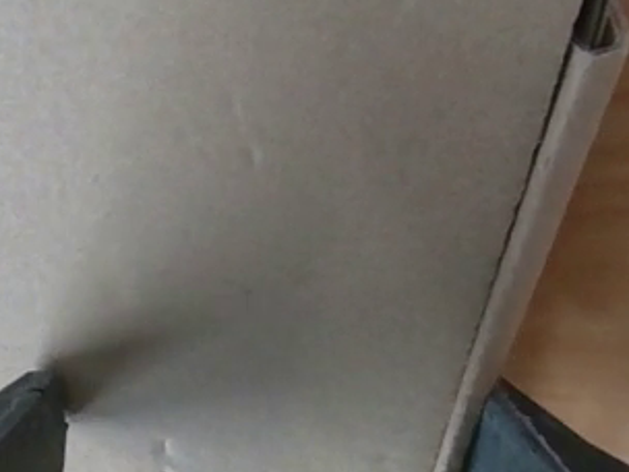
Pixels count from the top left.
Give the depth of the spot at pixel x=381, y=156 relative to the camera.
[a] 227 mm [b] 114 mm

[b] 114 mm

Identify whichever of the spot at pixel x=205, y=446 and the spot at pixel x=563, y=19 lies farther from the camera.
[a] the spot at pixel x=563, y=19 [b] the spot at pixel x=205, y=446

[b] the spot at pixel x=205, y=446

Which is the far one, the spot at pixel x=574, y=452 or the spot at pixel x=150, y=350?
[a] the spot at pixel x=574, y=452 [b] the spot at pixel x=150, y=350

[b] the spot at pixel x=150, y=350

How far into the scene is the spot at pixel x=321, y=336, counting from the camera?
[a] 126 mm [b] 88 mm

[a] 126 mm

What's the camera's distance to the spot at pixel x=145, y=92?
[a] 64 mm [b] 113 mm

[b] 113 mm

